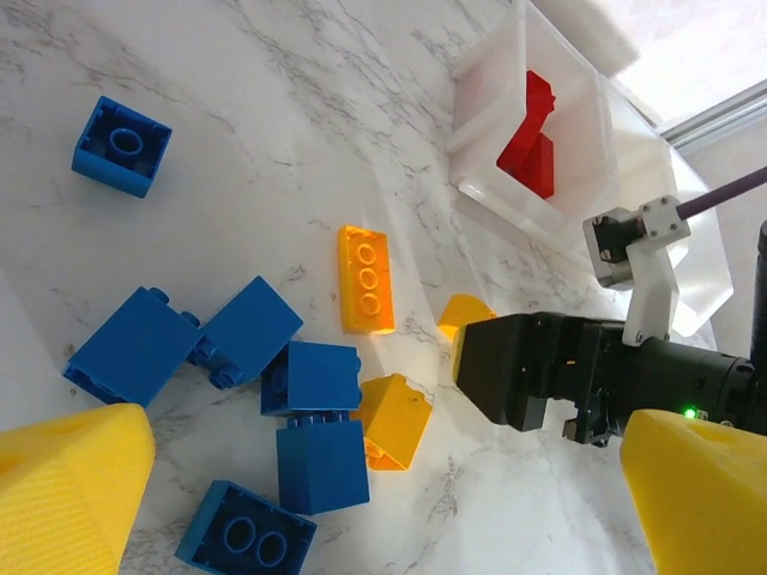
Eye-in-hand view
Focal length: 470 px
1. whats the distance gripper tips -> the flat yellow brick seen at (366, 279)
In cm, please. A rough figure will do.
19 cm.
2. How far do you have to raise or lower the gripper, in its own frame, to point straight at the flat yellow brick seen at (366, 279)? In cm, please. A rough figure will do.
Down 7 cm.
